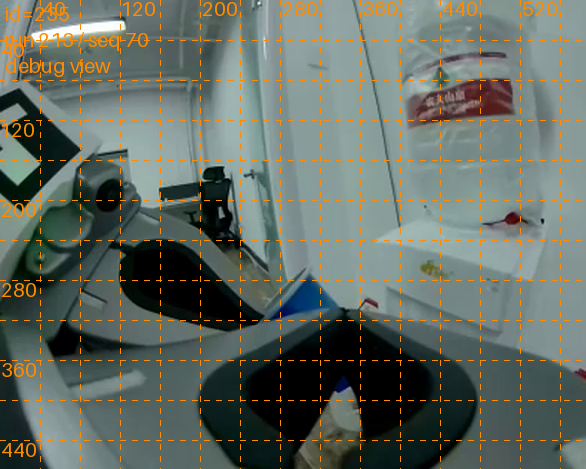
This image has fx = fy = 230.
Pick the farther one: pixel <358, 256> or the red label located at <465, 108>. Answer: Of pixel <358, 256> and the red label located at <465, 108>, the one with the larger depth is pixel <358, 256>.
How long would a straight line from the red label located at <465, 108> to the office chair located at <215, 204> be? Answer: The red label located at <465, 108> and the office chair located at <215, 204> are 123.0 in apart.
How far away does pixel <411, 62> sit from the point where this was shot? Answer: The z-distance from the camera to pixel <411, 62> is 11.1 in.
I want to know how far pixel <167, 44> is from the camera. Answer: Pixel <167, 44> appears at a camera distance of 105.8 in.
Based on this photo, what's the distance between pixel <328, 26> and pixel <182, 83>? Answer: Pixel <328, 26> and pixel <182, 83> sit about 152.6 in from each other.
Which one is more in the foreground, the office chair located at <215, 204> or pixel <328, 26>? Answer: The office chair located at <215, 204> and pixel <328, 26> differ in depth, and the closer of them is pixel <328, 26>.
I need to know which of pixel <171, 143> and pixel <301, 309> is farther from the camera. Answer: Of pixel <171, 143> and pixel <301, 309>, the one sitting further away is pixel <171, 143>.
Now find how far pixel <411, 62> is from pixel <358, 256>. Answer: Taking depth into account, pixel <358, 256> and pixel <411, 62> are 30.3 in apart.
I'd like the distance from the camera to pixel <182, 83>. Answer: Pixel <182, 83> sits 134.9 in from the camera.
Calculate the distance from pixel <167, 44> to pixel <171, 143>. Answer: The distance of pixel <167, 44> from pixel <171, 143> is about 64.6 in.
